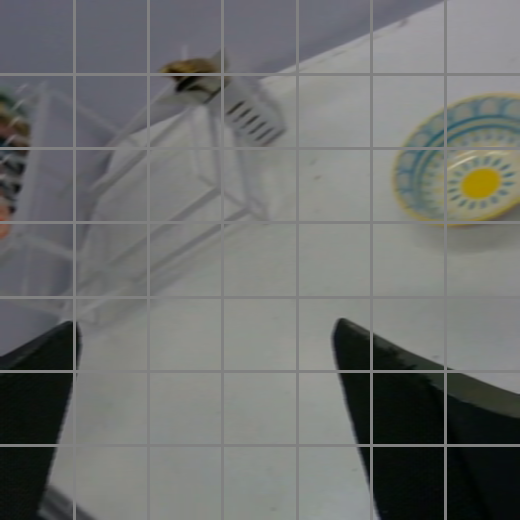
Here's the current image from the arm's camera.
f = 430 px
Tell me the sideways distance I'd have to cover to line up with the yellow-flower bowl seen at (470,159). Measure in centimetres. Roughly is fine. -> right by 24
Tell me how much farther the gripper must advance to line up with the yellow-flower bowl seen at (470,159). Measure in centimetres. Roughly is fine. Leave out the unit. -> 24
